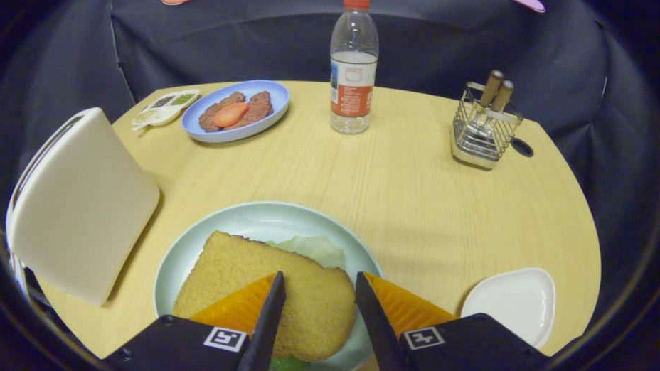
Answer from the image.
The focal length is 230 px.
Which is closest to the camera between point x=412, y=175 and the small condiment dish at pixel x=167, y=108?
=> point x=412, y=175
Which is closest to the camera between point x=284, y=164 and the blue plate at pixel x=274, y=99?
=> point x=284, y=164
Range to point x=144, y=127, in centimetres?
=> 38.7 cm
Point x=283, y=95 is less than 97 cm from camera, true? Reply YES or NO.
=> YES
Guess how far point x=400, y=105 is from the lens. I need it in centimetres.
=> 43.4 cm
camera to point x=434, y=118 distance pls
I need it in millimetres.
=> 400 mm
